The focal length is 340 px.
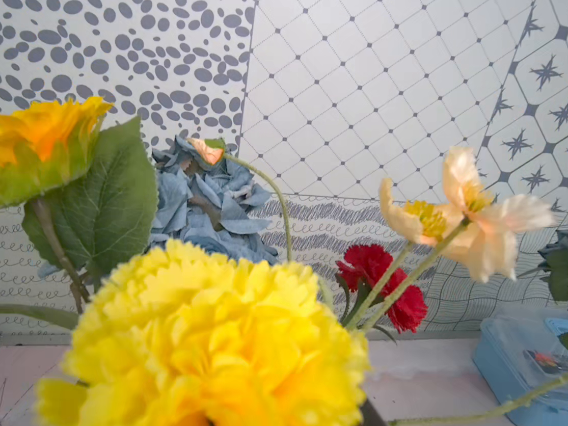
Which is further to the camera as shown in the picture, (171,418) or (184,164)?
(184,164)

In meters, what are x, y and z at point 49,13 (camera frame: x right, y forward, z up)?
(-0.287, 0.378, 0.228)

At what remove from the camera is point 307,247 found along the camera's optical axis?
61.5 cm

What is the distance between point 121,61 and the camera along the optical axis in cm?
42.1

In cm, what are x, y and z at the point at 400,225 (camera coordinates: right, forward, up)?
(5.5, 17.1, -0.5)

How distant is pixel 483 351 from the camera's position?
0.68 meters

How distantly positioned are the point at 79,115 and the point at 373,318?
8.46 inches

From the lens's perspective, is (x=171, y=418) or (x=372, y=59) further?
(x=372, y=59)

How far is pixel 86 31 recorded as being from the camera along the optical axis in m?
0.40

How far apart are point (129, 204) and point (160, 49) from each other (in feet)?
1.07

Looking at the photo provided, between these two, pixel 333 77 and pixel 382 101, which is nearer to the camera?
pixel 333 77

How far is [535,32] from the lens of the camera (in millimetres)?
547

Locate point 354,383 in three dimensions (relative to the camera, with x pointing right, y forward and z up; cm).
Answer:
(1.5, 7.9, -3.4)

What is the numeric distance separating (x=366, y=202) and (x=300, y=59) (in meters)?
0.25

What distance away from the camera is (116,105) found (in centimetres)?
44.1

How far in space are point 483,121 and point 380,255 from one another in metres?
0.45

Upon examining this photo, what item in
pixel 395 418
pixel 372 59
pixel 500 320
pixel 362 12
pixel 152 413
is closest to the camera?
pixel 152 413

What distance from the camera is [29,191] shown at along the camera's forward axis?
0.451ft

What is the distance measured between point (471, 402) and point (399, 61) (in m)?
0.53

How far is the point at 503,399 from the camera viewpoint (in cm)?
62.5

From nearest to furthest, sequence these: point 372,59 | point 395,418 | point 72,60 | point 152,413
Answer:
point 152,413 → point 72,60 → point 372,59 → point 395,418

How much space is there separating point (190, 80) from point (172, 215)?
309 mm

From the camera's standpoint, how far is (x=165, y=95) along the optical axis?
0.45 meters
